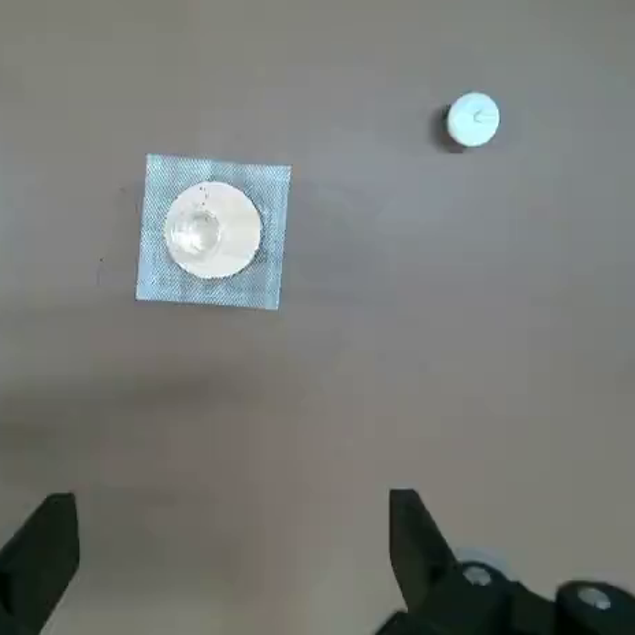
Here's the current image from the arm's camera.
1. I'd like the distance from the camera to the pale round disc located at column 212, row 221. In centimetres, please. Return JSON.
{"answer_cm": 45.2}
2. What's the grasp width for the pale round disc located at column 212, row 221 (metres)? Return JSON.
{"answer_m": 0.082}
